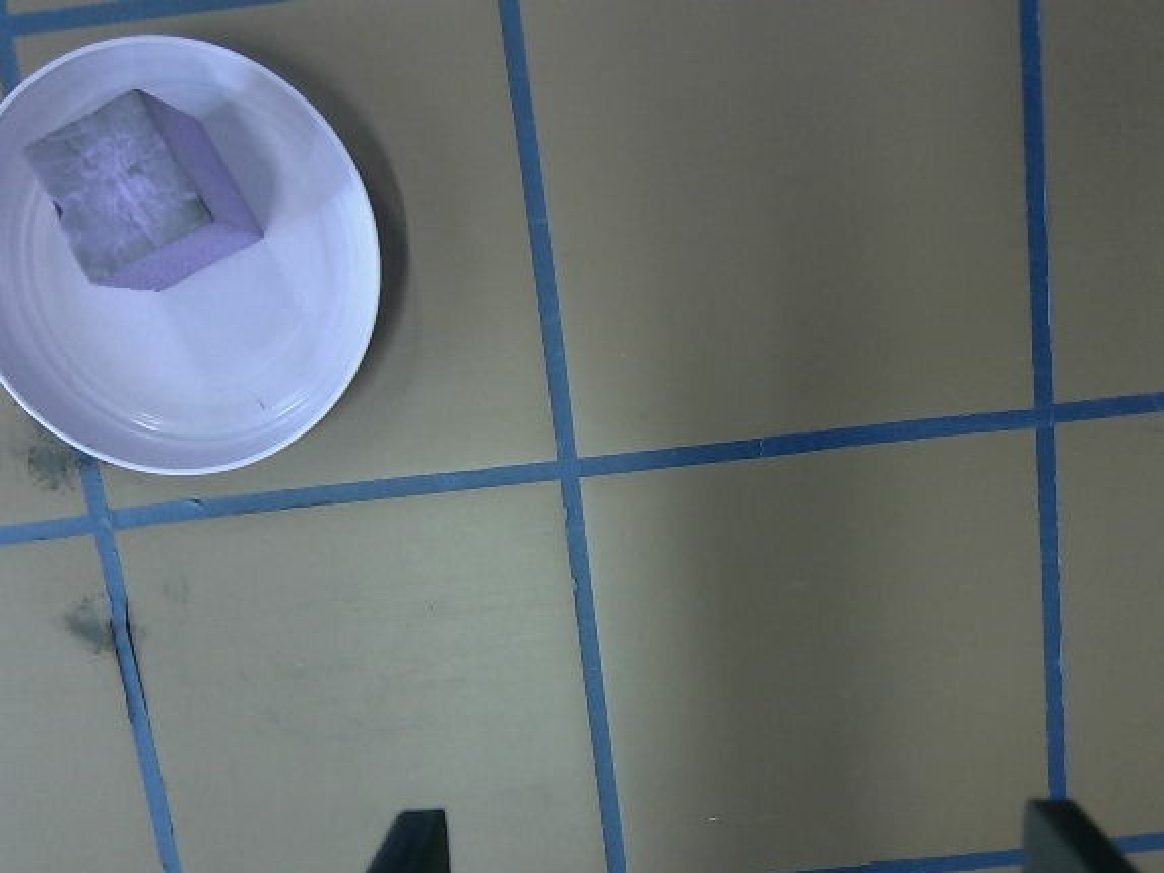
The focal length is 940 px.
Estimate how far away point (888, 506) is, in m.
0.481
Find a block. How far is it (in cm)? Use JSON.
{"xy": [151, 208], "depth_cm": 39.5}
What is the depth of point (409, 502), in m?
0.480
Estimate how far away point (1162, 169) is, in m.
0.455
